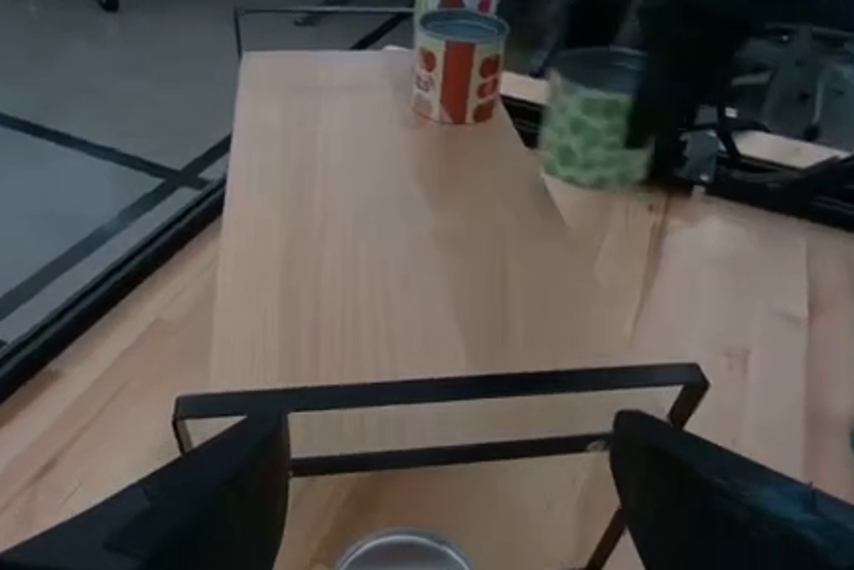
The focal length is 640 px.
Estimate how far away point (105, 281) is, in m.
0.51
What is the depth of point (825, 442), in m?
0.46
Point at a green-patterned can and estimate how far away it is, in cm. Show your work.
Location: (588, 158)
Endpoints: (595, 50), (595, 188)
Size in the image = 188 − 50 = 138 px
Actual size ≈ 8.1 cm
Distance from the camera = focal length × actual size ÷ size in the image = 640 × 8.1 ÷ 138 = 37.6 cm
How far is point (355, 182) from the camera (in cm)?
39.7
